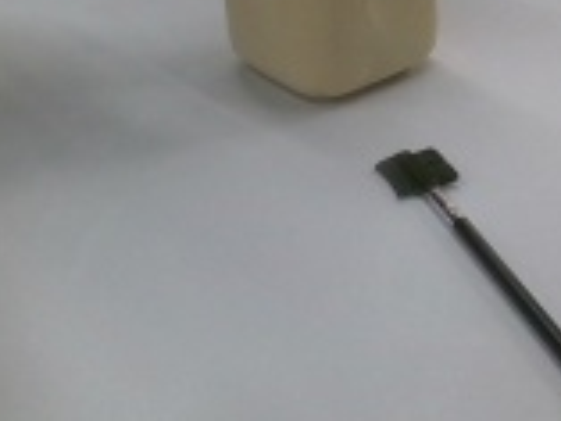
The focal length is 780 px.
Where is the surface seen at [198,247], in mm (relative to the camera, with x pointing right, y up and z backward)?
(-30, -13, -279)

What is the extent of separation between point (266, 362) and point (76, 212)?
0.111 m

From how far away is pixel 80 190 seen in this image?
0.313m

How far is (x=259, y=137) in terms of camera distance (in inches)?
13.38

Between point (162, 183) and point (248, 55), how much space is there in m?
0.097

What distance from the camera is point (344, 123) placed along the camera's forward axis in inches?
13.56

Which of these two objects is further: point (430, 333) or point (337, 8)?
point (337, 8)

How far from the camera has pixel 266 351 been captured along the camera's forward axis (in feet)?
0.775

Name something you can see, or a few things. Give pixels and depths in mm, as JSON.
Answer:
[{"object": "thin black brush", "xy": [527, 308], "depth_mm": 241}]

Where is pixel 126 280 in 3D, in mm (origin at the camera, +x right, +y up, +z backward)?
(-54, -24, -266)

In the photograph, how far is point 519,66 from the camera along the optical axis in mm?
377

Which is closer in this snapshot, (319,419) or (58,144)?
(319,419)

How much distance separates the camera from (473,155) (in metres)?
0.317

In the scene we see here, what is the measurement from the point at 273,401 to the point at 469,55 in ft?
0.769

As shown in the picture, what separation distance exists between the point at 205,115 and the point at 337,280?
0.131 m

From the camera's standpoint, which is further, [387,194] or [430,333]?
[387,194]

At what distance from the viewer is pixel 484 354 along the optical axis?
23.0 cm

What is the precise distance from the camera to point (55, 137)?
0.352 m
